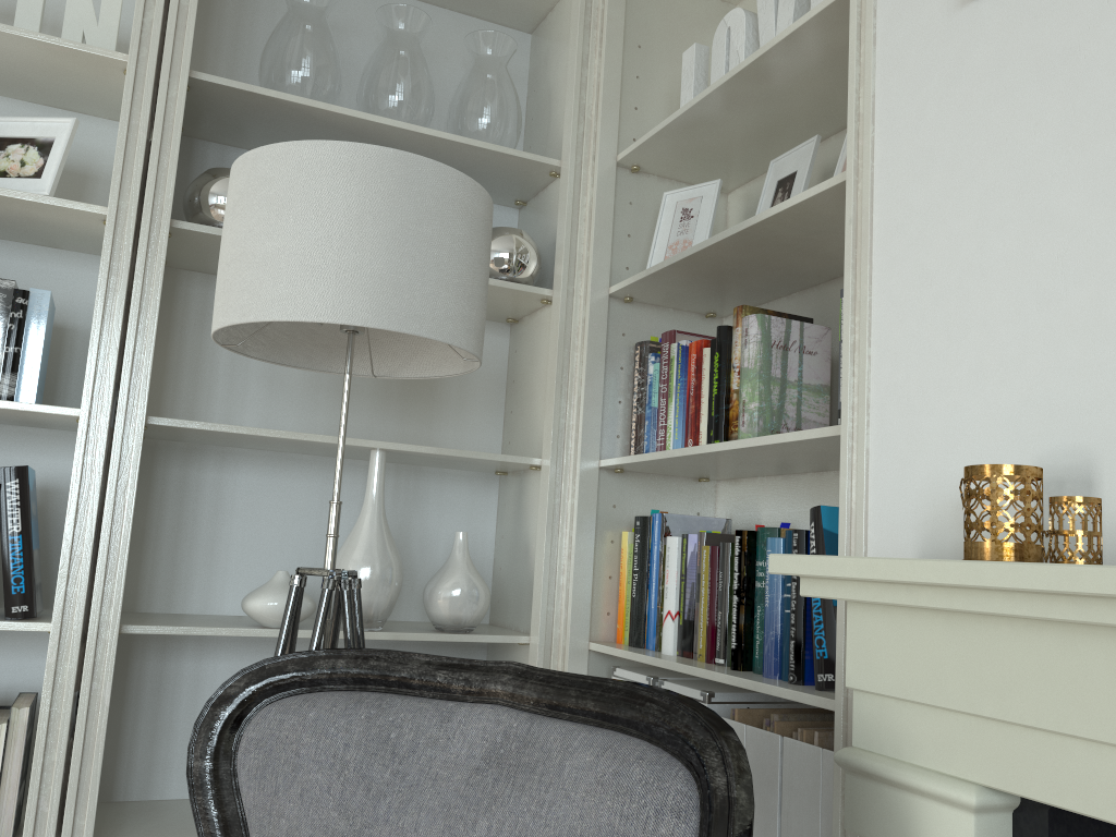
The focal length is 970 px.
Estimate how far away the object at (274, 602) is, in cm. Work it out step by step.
Edge pixels: (262, 626), (312, 589)
True size ~ 12.9 cm
Size in pixels = sqrt((312 - 262)**2 + (626 - 589)**2) = 62 px
Distance from the camera = focal length * true size / size in pixels = 970 * 12.9 / 62 = 201.8 cm
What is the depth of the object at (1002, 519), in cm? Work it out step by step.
Edge pixels: (1003, 464), (1003, 561)
True size ~ 10.3 cm
Size in pixels = 561 - 464 = 97 px
Distance from the camera = focal length * true size / size in pixels = 970 * 10.3 / 97 = 103.0 cm
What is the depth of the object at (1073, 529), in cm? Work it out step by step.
Edge pixels: (1073, 495), (1073, 563)
True size ~ 6.5 cm
Size in pixels = 563 - 495 = 68 px
Distance from the camera = focal length * true size / size in pixels = 970 * 6.5 / 68 = 92.7 cm
